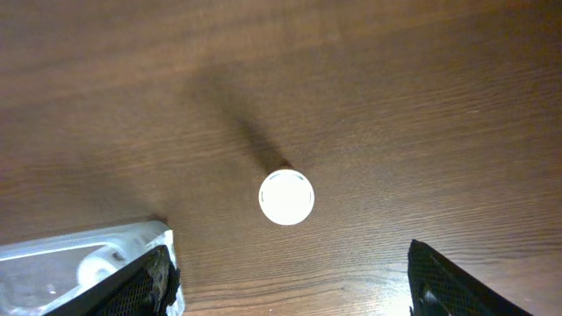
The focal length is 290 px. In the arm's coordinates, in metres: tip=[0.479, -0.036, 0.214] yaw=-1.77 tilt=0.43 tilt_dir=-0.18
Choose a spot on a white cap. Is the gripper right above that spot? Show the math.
White cap: pixel (285, 197)
Going straight down, the gripper lands at: (280, 213)
Error right in the picture ≈ 0.004 m
Error up in the picture ≈ 0.010 m
Picture right, in the arm's axes = (cos(yaw), sin(yaw)) = (cos(-1.77), sin(-1.77)) = (-0.198, -0.980)
Picture up, in the arm's axes = (-sin(yaw), cos(yaw)) = (0.980, -0.198)
Move = error right × picture right + error up × picture up = 0.004 × (-0.198, -0.980) + 0.010 × (0.980, -0.198) = (0.009, -0.006) m
Goal = tip + move = (0.479, -0.036) + (0.009, -0.006) = (0.488, -0.042) m
Length of the move = √(0.009² + (-0.006)²) = 0.011 m
Lined up (within 0.02 m)? 0.011 < 0.02, so yes
